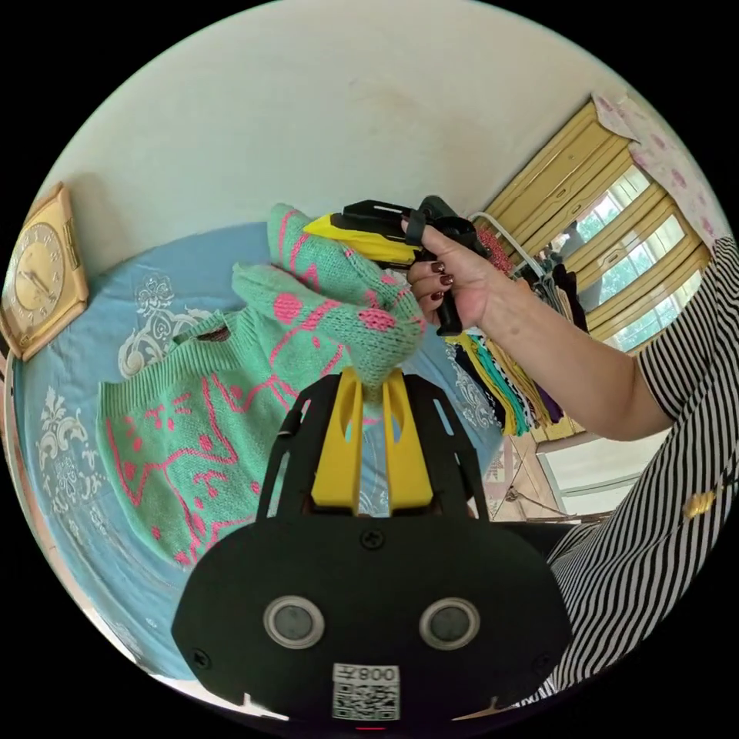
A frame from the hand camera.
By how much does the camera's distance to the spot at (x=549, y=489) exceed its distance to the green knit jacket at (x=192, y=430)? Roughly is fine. 1436 mm
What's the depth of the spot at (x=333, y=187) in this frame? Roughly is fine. 584 mm
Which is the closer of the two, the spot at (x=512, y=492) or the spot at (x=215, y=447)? The spot at (x=215, y=447)
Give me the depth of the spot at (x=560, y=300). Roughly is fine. 615 mm
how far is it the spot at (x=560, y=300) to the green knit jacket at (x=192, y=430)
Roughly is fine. 1131 mm
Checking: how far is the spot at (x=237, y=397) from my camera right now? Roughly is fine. 319 mm
